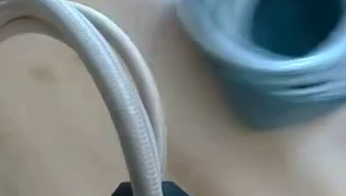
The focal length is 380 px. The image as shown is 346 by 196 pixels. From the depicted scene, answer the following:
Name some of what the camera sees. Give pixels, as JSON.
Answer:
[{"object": "coiled cream cable", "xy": [27, 105]}]

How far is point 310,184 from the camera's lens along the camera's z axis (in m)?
0.334

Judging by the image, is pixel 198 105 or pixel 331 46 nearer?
pixel 331 46

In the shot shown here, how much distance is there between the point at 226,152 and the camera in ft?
1.080

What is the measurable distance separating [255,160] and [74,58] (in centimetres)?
18.0

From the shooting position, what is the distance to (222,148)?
0.331m

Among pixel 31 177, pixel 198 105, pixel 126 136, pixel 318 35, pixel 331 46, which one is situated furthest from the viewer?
pixel 318 35

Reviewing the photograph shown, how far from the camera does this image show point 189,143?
1.067 feet

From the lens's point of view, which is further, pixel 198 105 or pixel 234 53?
pixel 198 105

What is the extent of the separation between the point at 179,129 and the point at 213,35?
0.080 meters

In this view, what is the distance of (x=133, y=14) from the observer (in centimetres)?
38.1

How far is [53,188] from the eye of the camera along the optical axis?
10.93 inches

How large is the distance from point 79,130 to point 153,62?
97 millimetres

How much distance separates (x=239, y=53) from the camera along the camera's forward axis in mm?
313

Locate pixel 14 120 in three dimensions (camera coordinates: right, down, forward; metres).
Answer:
(-0.128, 0.018, 0.296)

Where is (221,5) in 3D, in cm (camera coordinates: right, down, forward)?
(4.0, -7.7, 34.3)

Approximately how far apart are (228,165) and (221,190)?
0.023 meters

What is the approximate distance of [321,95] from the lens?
29.6cm
